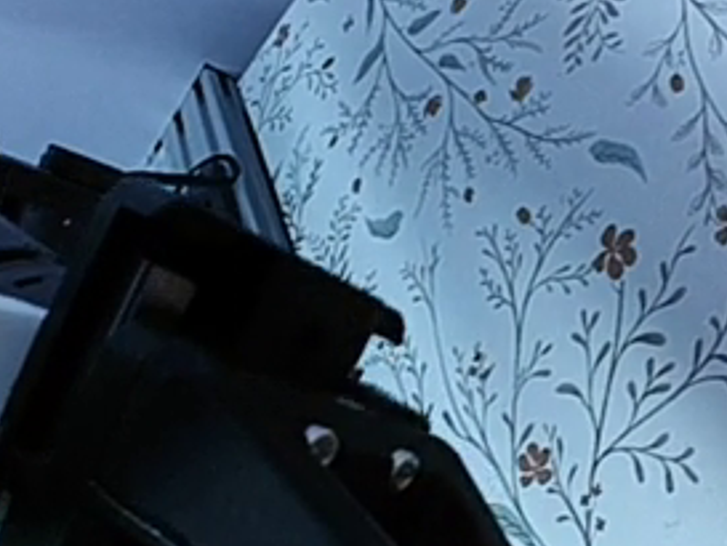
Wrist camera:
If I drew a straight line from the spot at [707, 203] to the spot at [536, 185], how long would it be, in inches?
3.2 inches

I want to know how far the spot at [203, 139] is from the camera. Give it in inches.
24.5 inches

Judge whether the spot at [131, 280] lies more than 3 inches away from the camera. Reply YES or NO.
YES

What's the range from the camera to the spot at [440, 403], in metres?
0.346 metres

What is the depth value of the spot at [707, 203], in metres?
0.274 metres

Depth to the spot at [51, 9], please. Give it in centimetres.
61.6 centimetres

